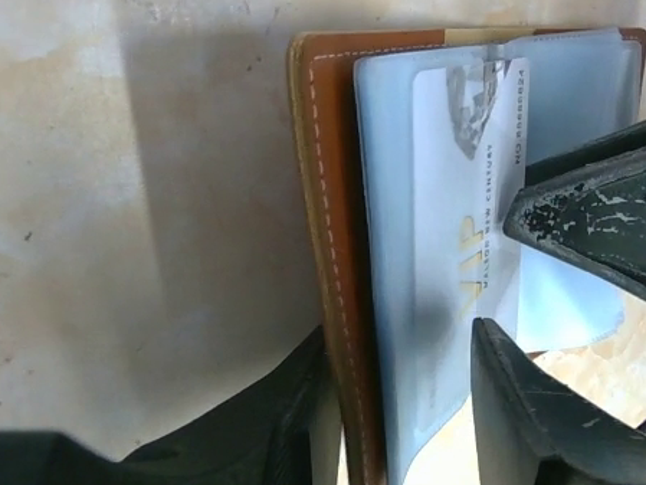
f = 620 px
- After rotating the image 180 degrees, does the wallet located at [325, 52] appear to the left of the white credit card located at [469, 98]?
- No
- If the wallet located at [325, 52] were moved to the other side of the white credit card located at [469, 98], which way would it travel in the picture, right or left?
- Right
